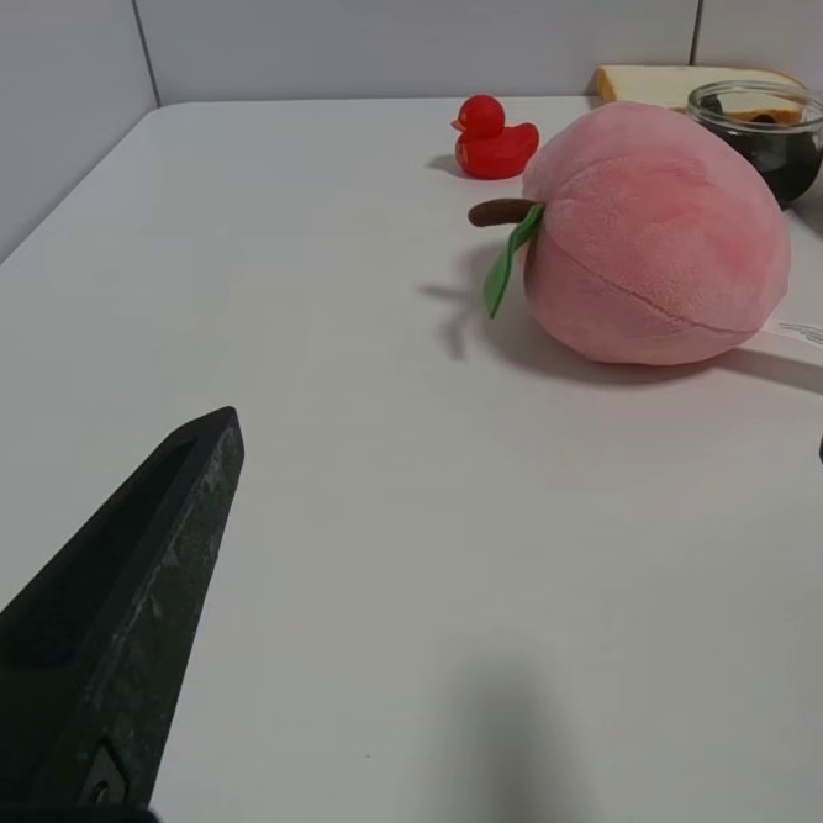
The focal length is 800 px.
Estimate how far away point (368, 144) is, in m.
0.524
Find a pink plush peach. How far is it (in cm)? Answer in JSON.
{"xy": [655, 275], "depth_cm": 28.1}
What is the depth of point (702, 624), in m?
0.231
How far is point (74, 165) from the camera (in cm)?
48.7
